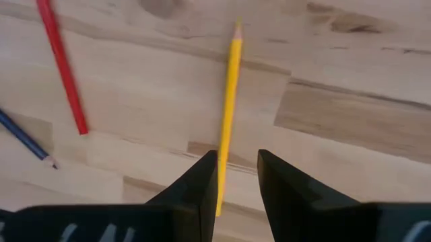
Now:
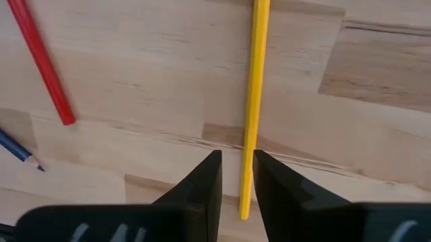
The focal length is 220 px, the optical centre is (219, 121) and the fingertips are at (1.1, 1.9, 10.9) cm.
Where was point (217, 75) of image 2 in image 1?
[199, 107]
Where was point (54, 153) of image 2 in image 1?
[68, 155]
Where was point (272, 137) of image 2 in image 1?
[239, 154]
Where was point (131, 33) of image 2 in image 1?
[139, 72]
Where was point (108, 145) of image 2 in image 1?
[113, 152]
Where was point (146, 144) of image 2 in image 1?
[143, 153]
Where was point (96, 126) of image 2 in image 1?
[105, 137]
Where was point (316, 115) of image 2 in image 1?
[272, 140]
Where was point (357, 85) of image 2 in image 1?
[300, 122]
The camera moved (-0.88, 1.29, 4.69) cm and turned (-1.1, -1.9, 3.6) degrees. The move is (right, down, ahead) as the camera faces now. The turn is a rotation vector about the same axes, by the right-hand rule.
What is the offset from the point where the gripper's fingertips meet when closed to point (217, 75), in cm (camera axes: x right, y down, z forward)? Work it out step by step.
Match in image 1: (199, 107)
Lens distortion: small
Corrected for the turn = (199, 107) rotated by (1.1, 1.9, -3.6) degrees = (205, 104)
Shift in y = 104 - 75 = 29 px
Pixels from centre = 104 - 121 = -17 px
Depth = (focal length * move down - pixels from centre * move ahead) / shift = (220 * 1.29 - (-17) * 4.69) / 29 = (283.8 - (-79.73)) / 29 = 363.53 / 29 = 12.5 cm
Right of the camera = (x - centre x) * depth / focal length = (217 - 219) * 12.5 / 220 = -0.1 cm
Down from the camera = (y - centre y) * depth / focal length = (75 - 121) * 12.5 / 220 = -2.6 cm
Offset = (right, down, depth) - fingertips = (-0.1, -2.6, 12.5) - (1.1, 1.9, 10.9) = (-1.2, -4.5, 1.6) cm
Would the fingertips close on that exact spot? no
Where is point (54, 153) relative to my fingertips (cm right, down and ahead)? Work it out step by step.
Match in image 1: (68, 155)
Lens distortion: small
Corrected for the turn = (68, 155) rotated by (1.1, 1.9, -3.6) degrees = (81, 159)
Shift in x = 81 - 54 = 27 px
Pixels from centre = 81 - 219 = -138 px
Depth = (focal length * move right - pixels from centre * move ahead) / shift = (220 * (-0.88) - (-138) * 4.69) / 27 = (-193.6 - (-647.22)) / 27 = 453.62 / 27 = 16.8 cm
Right of the camera ~ -12.8 cm
Down from the camera ~ 2.5 cm
Offset = (right, down, depth) - fingertips = (-12.8, 2.5, 16.8) - (1.1, 1.9, 10.9) = (-13.9, 0.6, 5.9) cm
Would the fingertips close on that exact spot? no
